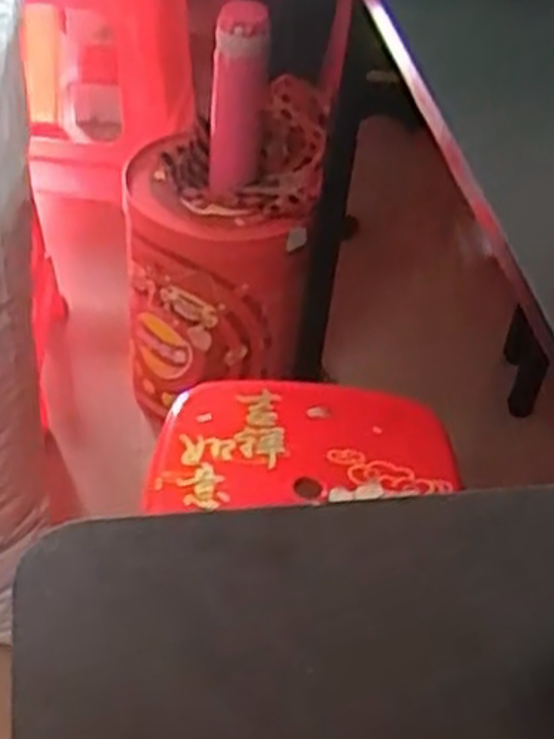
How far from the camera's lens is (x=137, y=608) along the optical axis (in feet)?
1.21

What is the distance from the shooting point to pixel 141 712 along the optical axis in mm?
341

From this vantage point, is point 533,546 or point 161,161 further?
point 161,161

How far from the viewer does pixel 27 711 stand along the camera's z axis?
33.9 cm

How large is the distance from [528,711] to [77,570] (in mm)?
176

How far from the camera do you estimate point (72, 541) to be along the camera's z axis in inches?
15.13

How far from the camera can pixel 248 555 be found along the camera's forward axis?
1.278ft

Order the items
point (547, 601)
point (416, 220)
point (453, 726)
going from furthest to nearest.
1. point (416, 220)
2. point (547, 601)
3. point (453, 726)

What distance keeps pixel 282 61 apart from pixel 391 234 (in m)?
0.58

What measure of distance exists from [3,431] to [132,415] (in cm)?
57.6

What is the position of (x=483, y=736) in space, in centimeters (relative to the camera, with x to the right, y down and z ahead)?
(7.4, 13.1, 34.9)

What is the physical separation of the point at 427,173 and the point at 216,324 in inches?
23.03

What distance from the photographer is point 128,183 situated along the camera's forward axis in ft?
4.18

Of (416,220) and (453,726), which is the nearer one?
(453,726)

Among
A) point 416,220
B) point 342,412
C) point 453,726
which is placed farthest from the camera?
point 416,220

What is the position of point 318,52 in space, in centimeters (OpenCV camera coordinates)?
(4.8, -36.9, 124.1)

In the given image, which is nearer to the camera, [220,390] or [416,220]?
[220,390]

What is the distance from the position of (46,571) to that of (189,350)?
93.5cm

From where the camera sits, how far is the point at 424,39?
3.044 ft

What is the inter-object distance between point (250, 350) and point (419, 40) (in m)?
0.51

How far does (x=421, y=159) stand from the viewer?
1.68 meters

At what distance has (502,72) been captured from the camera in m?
0.94

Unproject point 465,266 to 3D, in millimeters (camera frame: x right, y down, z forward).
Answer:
(315, -167, 1734)
